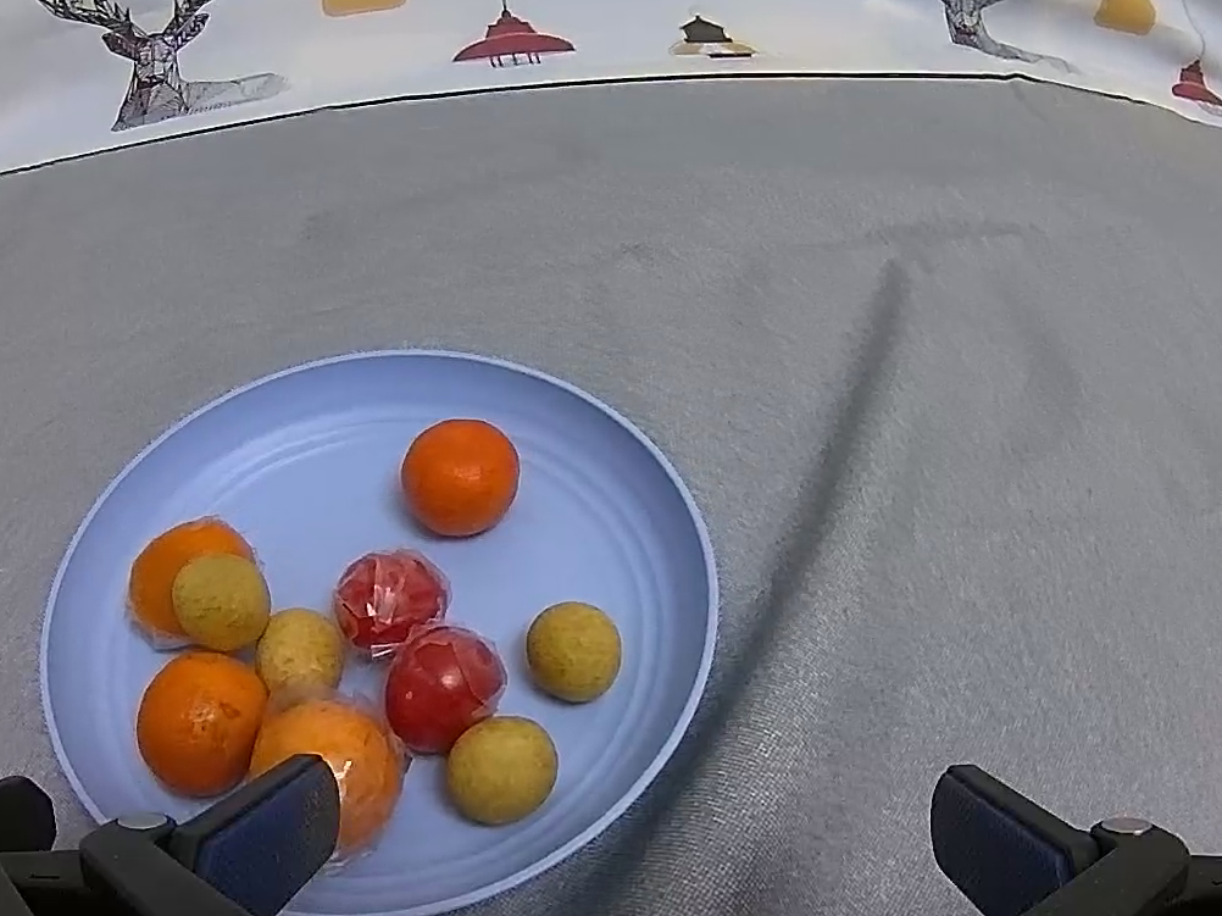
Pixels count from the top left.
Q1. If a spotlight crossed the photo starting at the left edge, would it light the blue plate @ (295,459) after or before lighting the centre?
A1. before

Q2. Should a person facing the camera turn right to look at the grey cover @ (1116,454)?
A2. no

